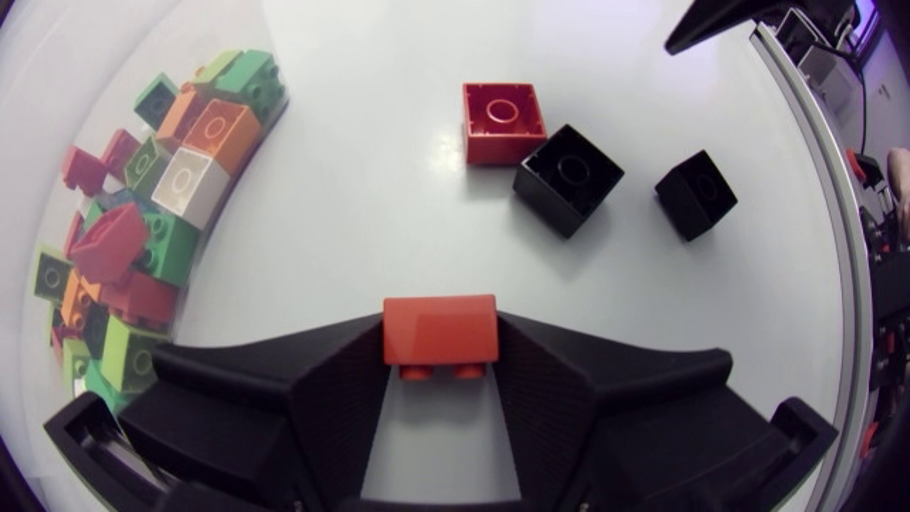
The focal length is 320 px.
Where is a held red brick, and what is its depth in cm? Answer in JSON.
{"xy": [438, 330], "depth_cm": 8.5}
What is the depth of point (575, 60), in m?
0.17
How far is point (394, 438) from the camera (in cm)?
10.0
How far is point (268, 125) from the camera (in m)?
0.15
